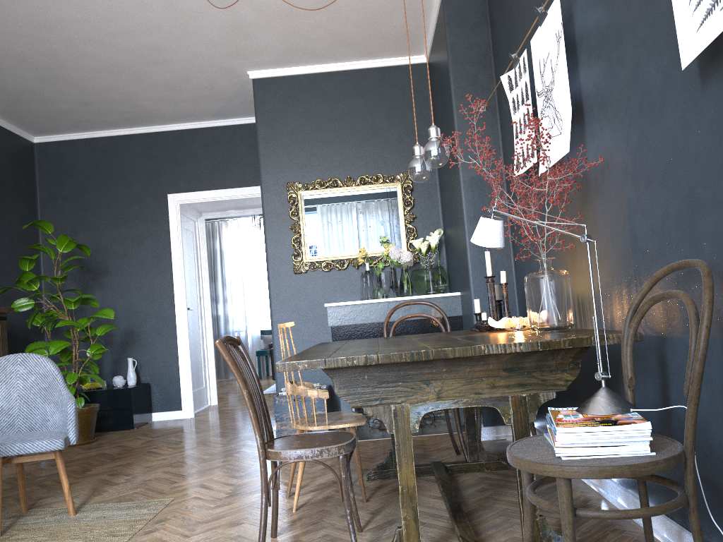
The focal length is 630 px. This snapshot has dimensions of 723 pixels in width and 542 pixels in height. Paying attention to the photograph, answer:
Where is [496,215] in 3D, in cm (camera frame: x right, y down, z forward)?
(89, -43, 410)

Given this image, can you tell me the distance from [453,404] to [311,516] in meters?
1.04

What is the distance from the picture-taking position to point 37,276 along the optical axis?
512 centimetres

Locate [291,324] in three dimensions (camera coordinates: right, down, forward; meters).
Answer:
(-0.32, 0.20, 2.88)

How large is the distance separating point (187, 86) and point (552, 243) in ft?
12.2

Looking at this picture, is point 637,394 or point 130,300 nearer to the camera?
point 637,394

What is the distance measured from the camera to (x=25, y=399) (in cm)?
322

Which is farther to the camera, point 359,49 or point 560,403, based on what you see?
point 359,49

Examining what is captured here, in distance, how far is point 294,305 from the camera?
520 cm

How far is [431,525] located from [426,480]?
68 centimetres

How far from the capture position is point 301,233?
17.0 ft

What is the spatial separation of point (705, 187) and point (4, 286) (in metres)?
5.85

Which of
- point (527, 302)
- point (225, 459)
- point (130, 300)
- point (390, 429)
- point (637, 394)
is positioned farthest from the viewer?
point (130, 300)

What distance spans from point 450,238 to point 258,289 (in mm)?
6579

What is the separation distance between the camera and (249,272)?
35.8 ft

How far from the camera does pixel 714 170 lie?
5.48ft

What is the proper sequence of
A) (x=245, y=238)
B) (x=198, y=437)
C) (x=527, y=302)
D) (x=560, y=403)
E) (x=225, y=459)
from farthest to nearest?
(x=245, y=238)
(x=198, y=437)
(x=225, y=459)
(x=560, y=403)
(x=527, y=302)

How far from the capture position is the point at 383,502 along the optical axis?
2.83m

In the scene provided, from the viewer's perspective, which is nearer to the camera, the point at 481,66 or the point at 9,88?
the point at 481,66

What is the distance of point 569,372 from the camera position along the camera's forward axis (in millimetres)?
2058

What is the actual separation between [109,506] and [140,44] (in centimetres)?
326

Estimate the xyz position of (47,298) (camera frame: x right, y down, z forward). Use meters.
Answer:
(-3.21, 0.18, 6.40)

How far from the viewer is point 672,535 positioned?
2050 mm
